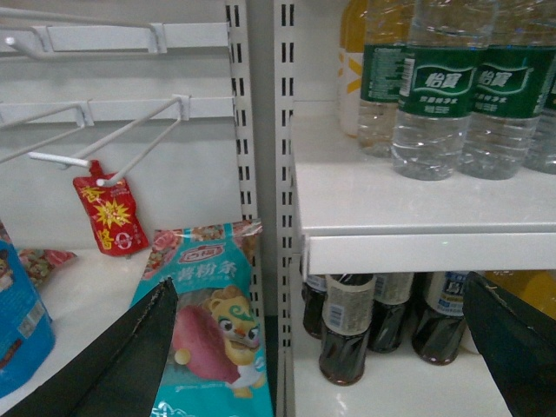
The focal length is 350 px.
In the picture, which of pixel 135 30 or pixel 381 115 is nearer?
pixel 381 115

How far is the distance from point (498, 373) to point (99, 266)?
0.66 m

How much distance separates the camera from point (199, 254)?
0.58 metres

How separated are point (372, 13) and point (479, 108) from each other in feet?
0.45

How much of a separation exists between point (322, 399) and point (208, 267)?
247 mm

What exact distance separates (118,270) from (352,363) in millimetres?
420

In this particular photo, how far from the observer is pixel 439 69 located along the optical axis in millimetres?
285

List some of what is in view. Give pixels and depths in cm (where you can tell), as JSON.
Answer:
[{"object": "teal snack bag", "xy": [213, 322], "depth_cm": 44.2}, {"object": "water bottles", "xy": [443, 96]}, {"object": "red sachet", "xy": [109, 213], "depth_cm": 61.3}]

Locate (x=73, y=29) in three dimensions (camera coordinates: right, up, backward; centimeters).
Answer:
(-28.3, 25.1, -46.5)

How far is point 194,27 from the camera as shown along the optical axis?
47.2 centimetres

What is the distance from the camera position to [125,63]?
0.51 m

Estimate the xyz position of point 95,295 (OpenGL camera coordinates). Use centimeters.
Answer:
(-30.1, -12.7, -55.4)

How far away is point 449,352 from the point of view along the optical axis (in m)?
0.48

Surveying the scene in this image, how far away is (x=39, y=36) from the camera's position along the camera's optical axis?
0.46 m

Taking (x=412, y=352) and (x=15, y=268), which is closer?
(x=15, y=268)

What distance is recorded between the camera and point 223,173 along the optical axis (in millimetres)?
615

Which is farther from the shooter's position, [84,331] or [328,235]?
[84,331]

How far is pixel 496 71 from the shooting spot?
294mm
